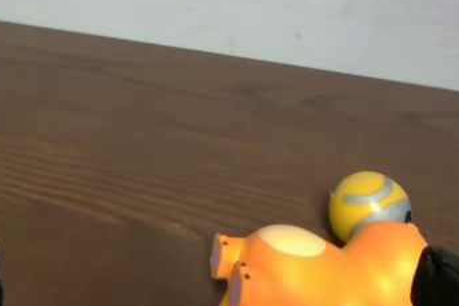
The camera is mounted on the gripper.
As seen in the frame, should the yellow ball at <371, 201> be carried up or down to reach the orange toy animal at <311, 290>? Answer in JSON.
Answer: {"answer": "down"}
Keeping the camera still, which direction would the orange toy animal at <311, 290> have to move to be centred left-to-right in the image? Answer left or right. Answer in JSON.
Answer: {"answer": "left"}
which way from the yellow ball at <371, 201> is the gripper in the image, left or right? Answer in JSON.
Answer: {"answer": "left"}
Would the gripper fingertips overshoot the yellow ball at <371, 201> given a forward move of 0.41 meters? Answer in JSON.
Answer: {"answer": true}
